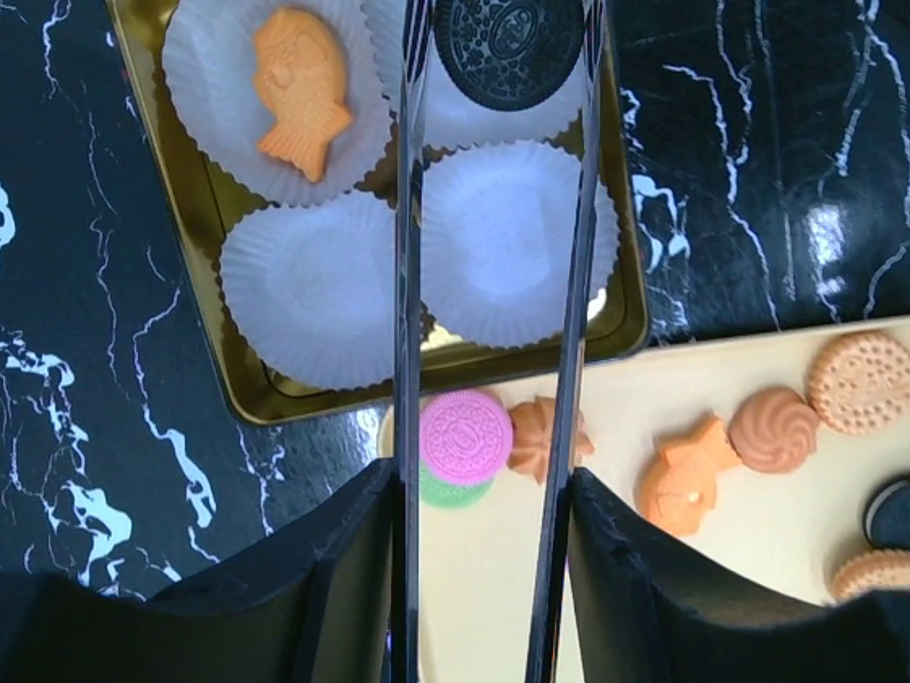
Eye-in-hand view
If the robot moves its gripper to the left, does the gripper head away from the dotted tan cookie at column 863, row 380?
yes
Would the tray at column 210, row 201 have to shift to the right or to the left to be centred horizontally in the shot?
right
Moving the dotted tan cookie at column 863, row 380 horizontally to reach the orange fish-shaped cookie at column 300, row 77: right or left?
left
Which is it in the photo: is the orange fish-shaped cookie at column 300, row 77 up or down from the dotted tan cookie at column 863, row 380?
up
In the image, to move the tray at column 210, row 201 to the dotted tan cookie at column 863, row 380, is the direction down or up?
down
Looking at this image, if the gripper moves 10 cm forward, will the fingertips stop short of the orange fish-shaped cookie at column 300, row 77?
yes
